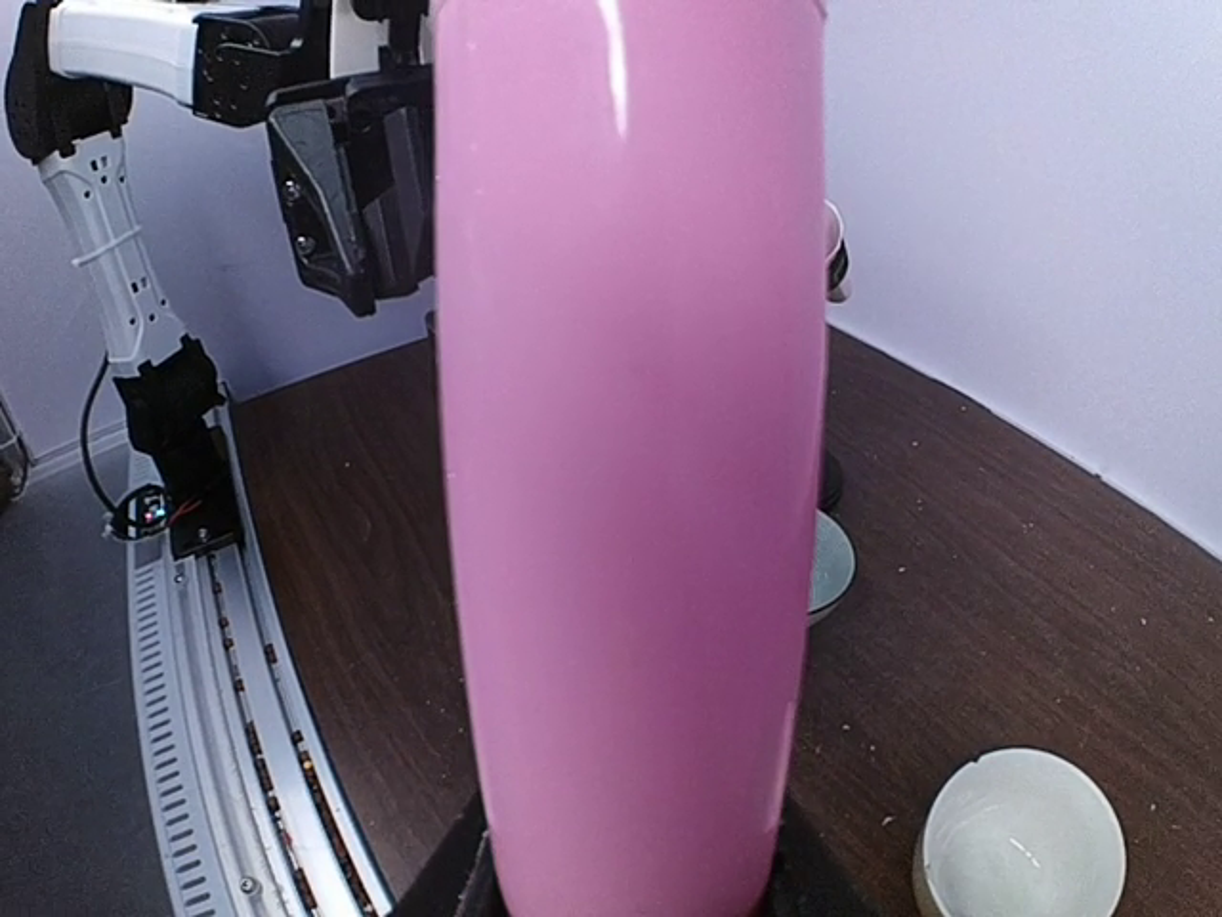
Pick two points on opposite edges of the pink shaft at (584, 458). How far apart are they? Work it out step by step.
Physical size: about 3.3 cm
Edges: (447, 458), (816, 458)
Apparent size = 816 - 447 = 369 px
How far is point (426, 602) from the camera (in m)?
0.443
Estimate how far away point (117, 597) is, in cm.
42.2
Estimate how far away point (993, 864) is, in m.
0.260
